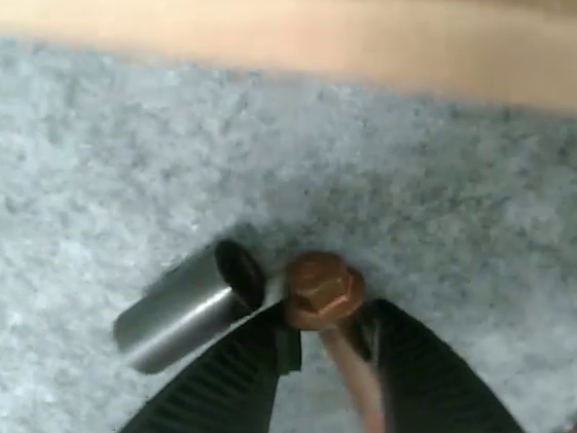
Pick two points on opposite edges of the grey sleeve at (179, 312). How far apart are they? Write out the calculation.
True span ≈ 3.6 cm
Endpoints: (121, 351), (257, 262)
Apparent span = √((257 - 121)² + (351 - 262)²) = 163 px
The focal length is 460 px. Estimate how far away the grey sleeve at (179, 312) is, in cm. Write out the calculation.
Depth = focal length · true span / apparent span = 460 · 3.6 / 163 = 10.2 cm
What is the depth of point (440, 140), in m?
0.101
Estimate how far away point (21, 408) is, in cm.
13.9
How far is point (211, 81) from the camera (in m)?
0.096
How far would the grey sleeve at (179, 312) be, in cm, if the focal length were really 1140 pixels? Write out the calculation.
Depth = focal length · true span / apparent span = 1140 · 3.6 / 163 = 25.2 cm
